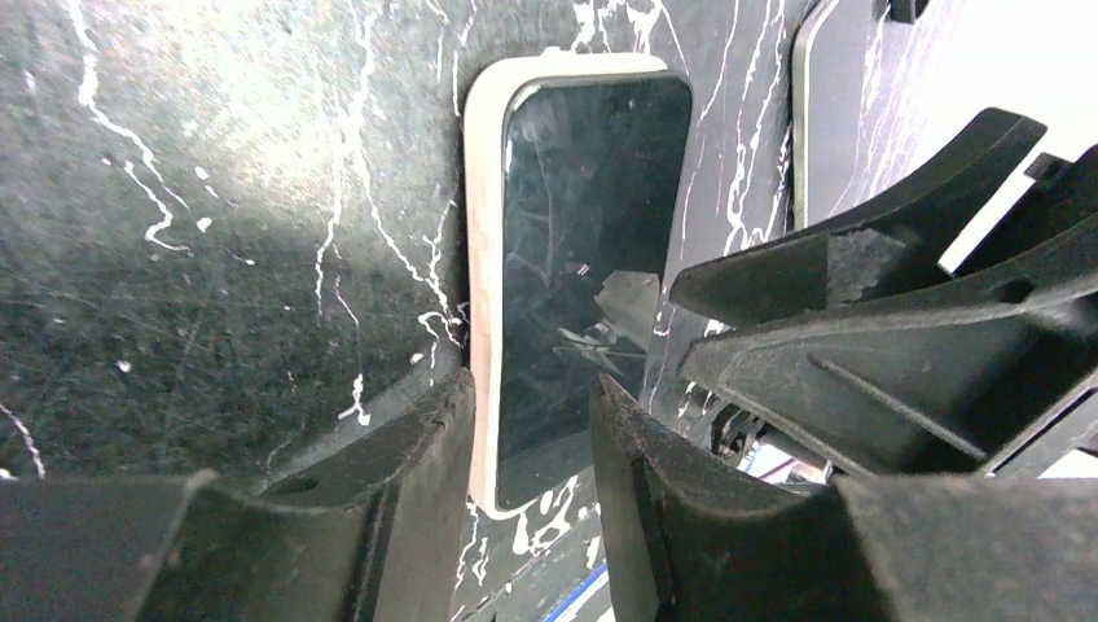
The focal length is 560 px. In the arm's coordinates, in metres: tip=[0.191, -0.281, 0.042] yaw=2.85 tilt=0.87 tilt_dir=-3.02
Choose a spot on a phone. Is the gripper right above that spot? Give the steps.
Phone: pixel (578, 119)
Where the gripper would land: (489, 359)
Offset right in the picture: about 0.030 m
Offset up in the picture: about 0.061 m
Picture right, in the arm's axes = (cos(yaw), sin(yaw)) = (cos(2.85), sin(2.85)) = (-0.958, 0.287)
Picture up, in the arm's axes = (-sin(yaw), cos(yaw)) = (-0.287, -0.958)
Move = offset right * picture right + offset up * picture up = 0.030 * (-0.958, 0.287) + 0.061 * (-0.287, -0.958) = (-0.046, -0.050) m
New position = tip + move = (0.191, -0.281) + (-0.046, -0.050) = (0.145, -0.331) m
Distance to move = sqrt((-0.046)^2 + (-0.050)^2) = 0.068 m
Lined up (within 0.02 m)? 0.068 >= 0.02, so no
